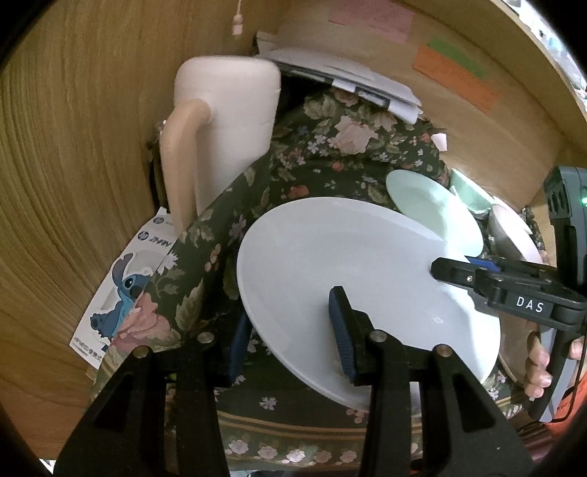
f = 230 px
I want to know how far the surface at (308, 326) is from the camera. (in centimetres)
approximately 11.2 centimetres

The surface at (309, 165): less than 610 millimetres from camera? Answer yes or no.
yes

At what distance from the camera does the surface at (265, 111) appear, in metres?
approximately 0.141 metres

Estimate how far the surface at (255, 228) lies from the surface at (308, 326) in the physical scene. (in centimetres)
approximately 6.9 centimetres

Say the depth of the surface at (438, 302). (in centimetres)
approximately 14.4 centimetres

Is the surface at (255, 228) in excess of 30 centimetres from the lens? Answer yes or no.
no

